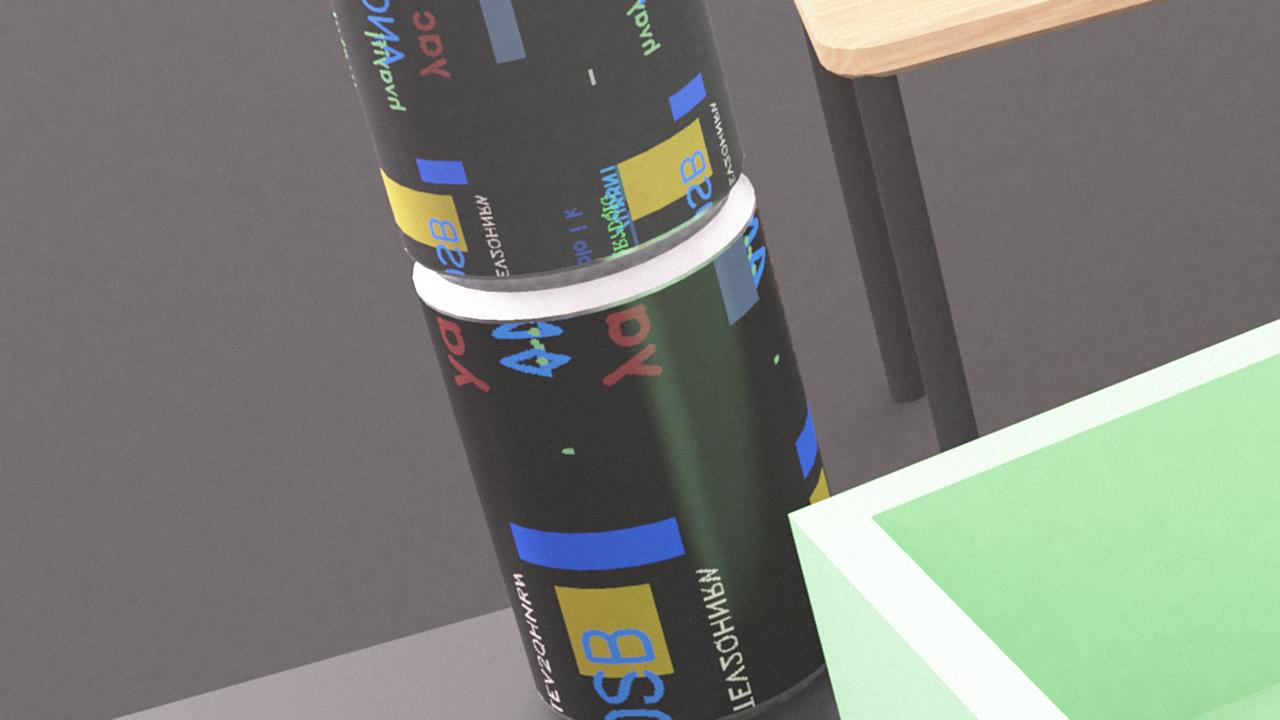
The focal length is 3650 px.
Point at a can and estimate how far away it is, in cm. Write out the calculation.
Pixel: (644, 473)
Edge pixels: (485, 517), (813, 427)
Size in the image = sqrt((813 - 485)**2 + (517 - 427)**2) = 340 px
Real size ~ 7.3 cm
Depth = focal length * real size / size in the image = 3650 * 7.3 / 340 = 78.4 cm
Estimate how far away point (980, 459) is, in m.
0.706
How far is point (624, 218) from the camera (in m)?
0.731
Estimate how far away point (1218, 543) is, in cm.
72.6
